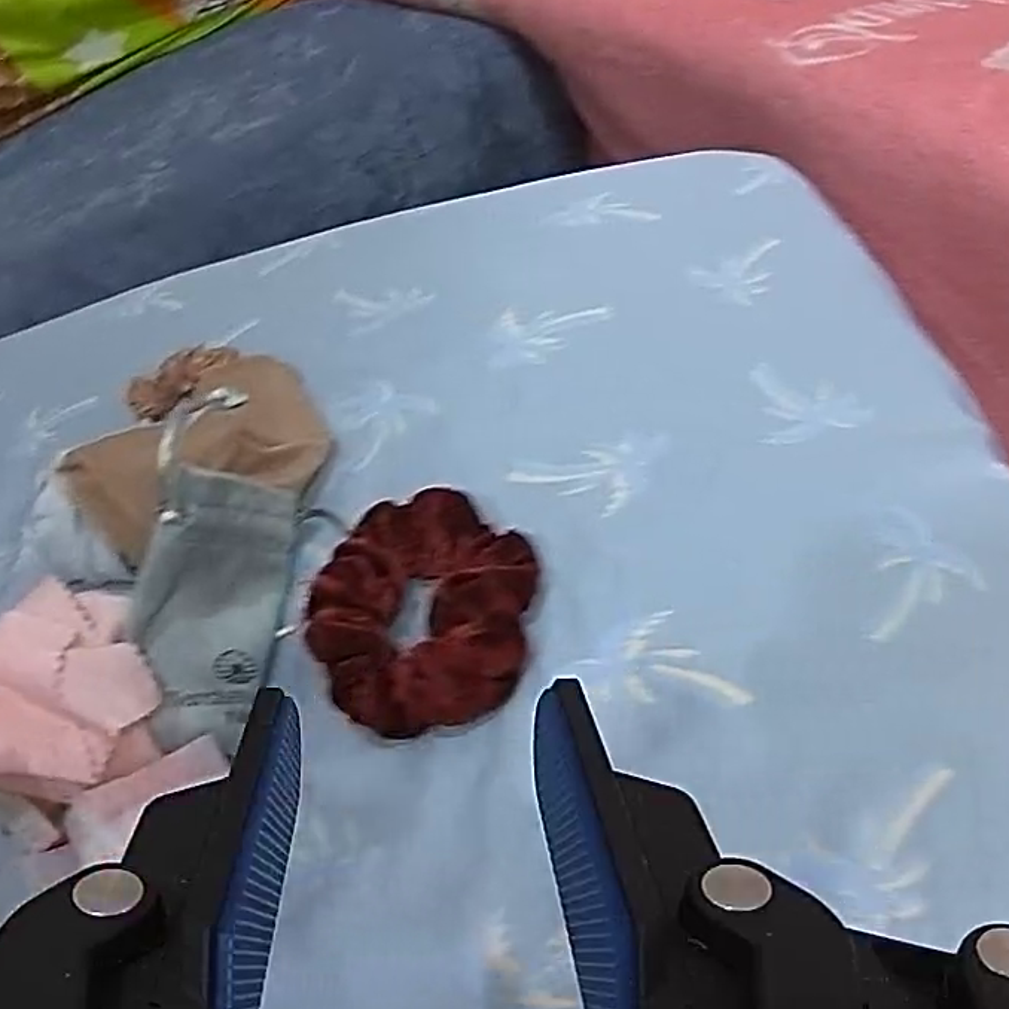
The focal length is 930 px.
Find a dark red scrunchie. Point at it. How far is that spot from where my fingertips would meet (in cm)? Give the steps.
Where the fingertips would meet: pixel (423, 750), depth ≈ 12.9 cm
Dark red scrunchie: pixel (463, 667), depth ≈ 26.8 cm
Ahead = object depth − fingertip depth = 26.8 − 12.9 = 13.9 cm
Right of the fingertips ≈ 1.3 cm
Down from the fingertips ≈ 1.4 cm
Straight-line distance = √(ahead² + right² + down²) = √(13.9² + 1.3² + 1.4²) = 14.0 cm
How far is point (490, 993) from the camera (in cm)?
21.4
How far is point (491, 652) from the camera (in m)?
0.270
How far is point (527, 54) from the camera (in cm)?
70.1
